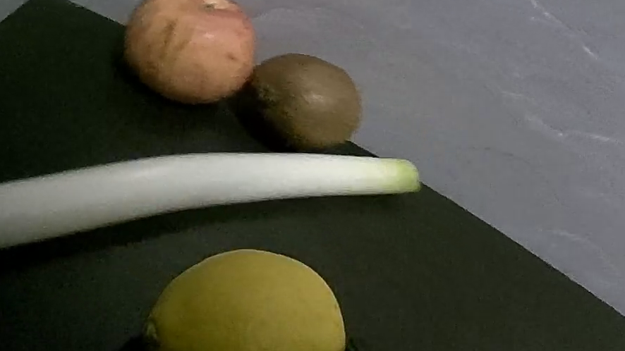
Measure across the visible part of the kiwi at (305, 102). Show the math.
Physical size ≈ 5.6 cm
Edges: (253, 102), (361, 102)
Size in the image = 361 - 253 = 108 px
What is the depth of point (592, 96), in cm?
26.8
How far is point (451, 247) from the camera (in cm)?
29.1
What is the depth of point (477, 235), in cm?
31.5
